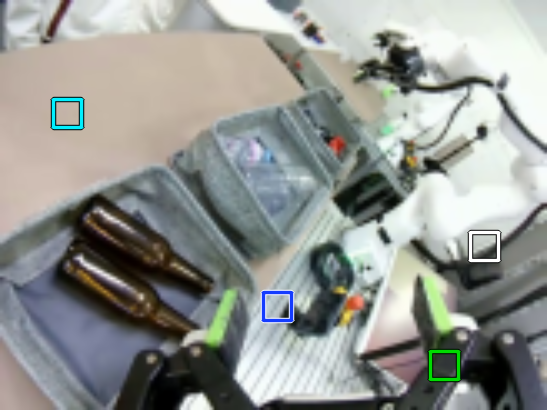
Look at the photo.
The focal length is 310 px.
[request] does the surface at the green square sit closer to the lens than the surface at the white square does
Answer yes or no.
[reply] yes
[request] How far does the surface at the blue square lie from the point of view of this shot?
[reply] 69.3 cm
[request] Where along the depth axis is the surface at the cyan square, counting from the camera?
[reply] 38.3 cm
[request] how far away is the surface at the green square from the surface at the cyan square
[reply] 51.5 cm
